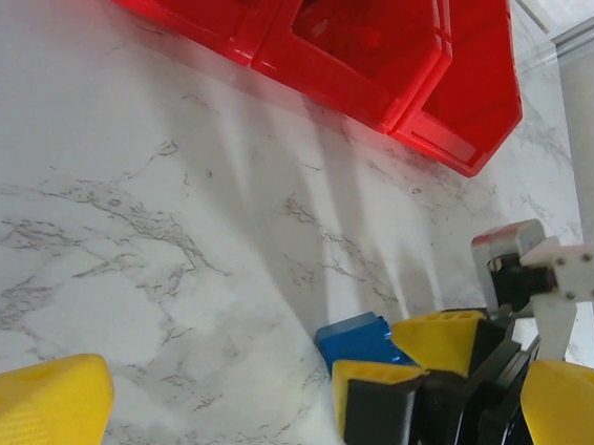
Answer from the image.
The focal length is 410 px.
<question>Which vertical adjustment, up or down in the camera picture, aims the jaws straight at the red containers near x=377, y=63? Use a full sentence.</question>
<answer>Judging by the wrist camera, the tool tip reaches alignment with the red containers near x=377, y=63 by moving up.</answer>
<question>How far must you still advance to be level with the red containers near x=377, y=63? Use a full sentence.</question>
<answer>The along-axis distance from the fingertips to the red containers near x=377, y=63 works out to 28.4 cm.</answer>
<question>Relative to my gripper, is the red containers near x=377, y=63 on the left or the right? Use a full sentence.</question>
<answer>Relative to my fingers, the red containers near x=377, y=63 are on my right.</answer>
